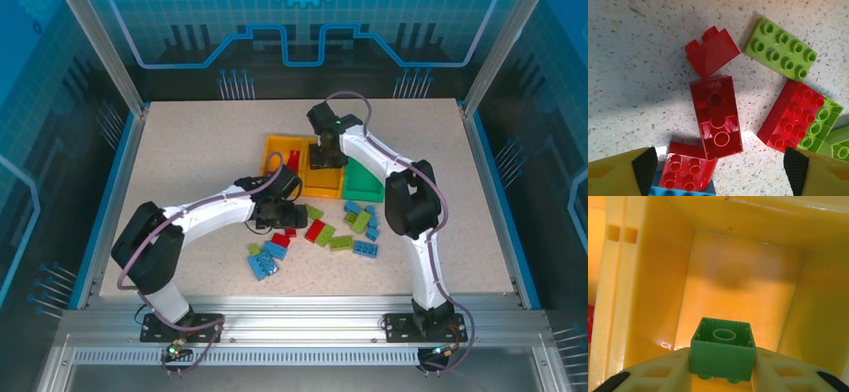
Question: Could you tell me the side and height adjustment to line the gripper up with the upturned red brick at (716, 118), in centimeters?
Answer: 0.3 cm to the left and 0.2 cm up, then it's aligned.

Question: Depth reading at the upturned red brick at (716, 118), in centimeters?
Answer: Roughly 12.4 cm from the viewpoint.

